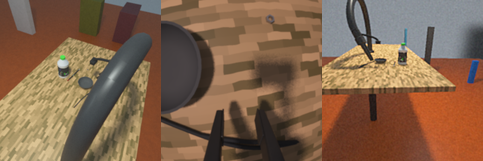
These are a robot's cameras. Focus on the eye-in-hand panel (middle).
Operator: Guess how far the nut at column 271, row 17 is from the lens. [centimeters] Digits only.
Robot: 14.2
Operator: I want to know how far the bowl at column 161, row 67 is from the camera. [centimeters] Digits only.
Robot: 12.1
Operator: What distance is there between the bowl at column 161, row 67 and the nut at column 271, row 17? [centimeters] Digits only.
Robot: 14.4
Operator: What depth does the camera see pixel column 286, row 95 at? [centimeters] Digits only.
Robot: 15.5
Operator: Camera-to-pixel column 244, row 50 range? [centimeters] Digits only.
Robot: 14.1
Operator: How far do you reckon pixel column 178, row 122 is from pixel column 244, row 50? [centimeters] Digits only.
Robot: 11.6
